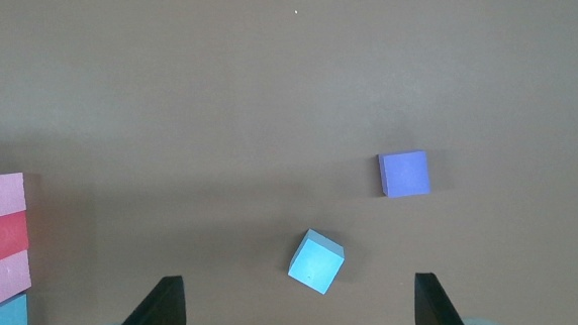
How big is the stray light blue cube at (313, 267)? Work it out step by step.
Real size ≈ 7.3 cm
Edge pixels: (304, 284), (329, 239)
Size in the image = sqrt((329 - 304)^2 + (284 - 239)^2) = 51 px
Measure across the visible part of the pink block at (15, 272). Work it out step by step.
Real size ≈ 6.0 cm
Edge pixels: (15, 253), (15, 294)
Size in the image = 294 - 253 = 41 px
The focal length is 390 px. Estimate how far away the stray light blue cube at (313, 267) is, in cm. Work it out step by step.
Depth = focal length * real size / size in the image = 390 * 7.3 / 51 = 55.8 cm
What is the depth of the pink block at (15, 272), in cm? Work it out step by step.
Depth = focal length * real size / size in the image = 390 * 6.0 / 41 = 57.1 cm
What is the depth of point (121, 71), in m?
0.603
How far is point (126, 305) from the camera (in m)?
0.610
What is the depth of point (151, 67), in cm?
60.3
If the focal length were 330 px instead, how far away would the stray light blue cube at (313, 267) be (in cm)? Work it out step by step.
Depth = focal length * real size / size in the image = 330 * 7.3 / 51 = 47.2 cm
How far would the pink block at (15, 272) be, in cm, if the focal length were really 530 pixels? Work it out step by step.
Depth = focal length * real size / size in the image = 530 * 6.0 / 41 = 77.6 cm
